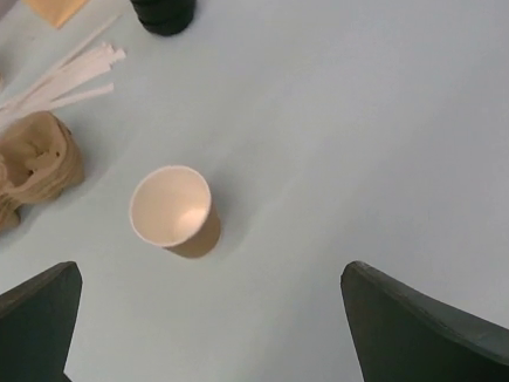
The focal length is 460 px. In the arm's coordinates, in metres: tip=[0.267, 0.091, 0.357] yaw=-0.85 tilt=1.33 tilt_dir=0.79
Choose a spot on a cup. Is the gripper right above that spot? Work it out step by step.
Cup: pixel (176, 211)
Where the gripper would land: (308, 378)
Offset right in the image ≈ -0.126 m
Offset up in the image ≈ 0.176 m
Image right, in the arm's axes = (cos(yaw), sin(yaw)) = (cos(-0.85), sin(-0.85)) = (0.660, -0.751)
Image up, in the arm's axes = (-sin(yaw), cos(yaw)) = (0.751, 0.660)
Move = offset right × image right + offset up × image up = -0.126 × (0.660, -0.751) + 0.176 × (0.751, 0.660) = (0.049, 0.211) m
Target = tip + move = (0.267, 0.091) + (0.049, 0.211) = (0.316, 0.302) m
Distance to move = √(0.049² + 0.211²) = 0.217 m
Lined up (within 0.02 m)? 0.217 ≥ 0.02, so no
